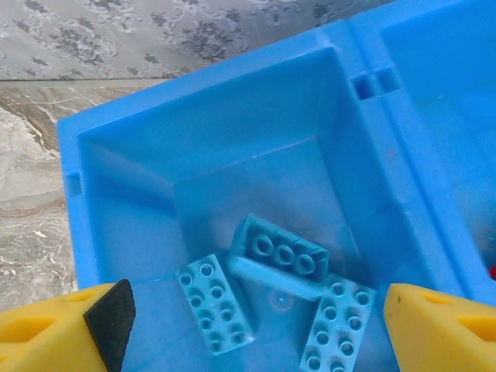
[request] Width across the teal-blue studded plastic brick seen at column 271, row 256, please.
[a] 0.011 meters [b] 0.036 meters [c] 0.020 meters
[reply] b
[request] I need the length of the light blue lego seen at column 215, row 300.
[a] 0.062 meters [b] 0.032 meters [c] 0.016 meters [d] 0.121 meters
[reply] a
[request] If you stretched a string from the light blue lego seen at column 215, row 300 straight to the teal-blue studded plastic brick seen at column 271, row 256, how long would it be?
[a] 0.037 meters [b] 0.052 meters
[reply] b
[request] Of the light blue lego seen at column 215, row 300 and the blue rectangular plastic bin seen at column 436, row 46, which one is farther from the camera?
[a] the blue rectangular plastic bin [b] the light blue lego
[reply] b
